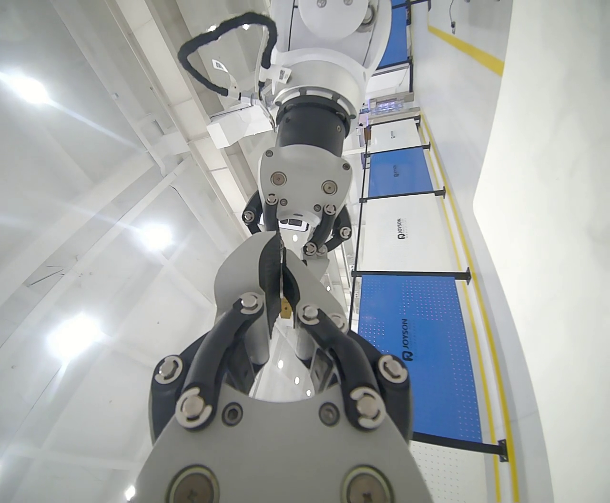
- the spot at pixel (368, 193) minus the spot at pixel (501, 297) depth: 2.04 metres
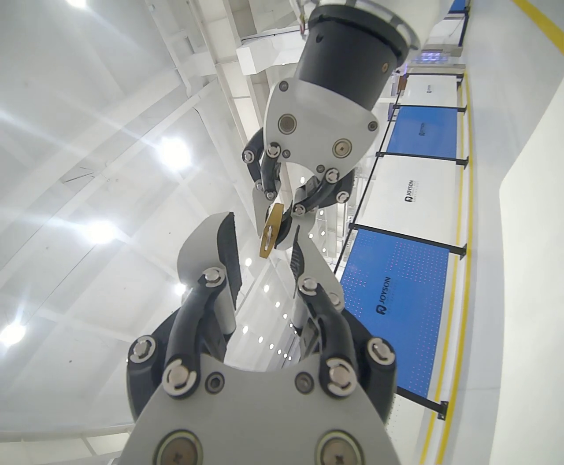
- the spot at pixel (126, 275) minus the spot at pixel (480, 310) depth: 6.13 metres
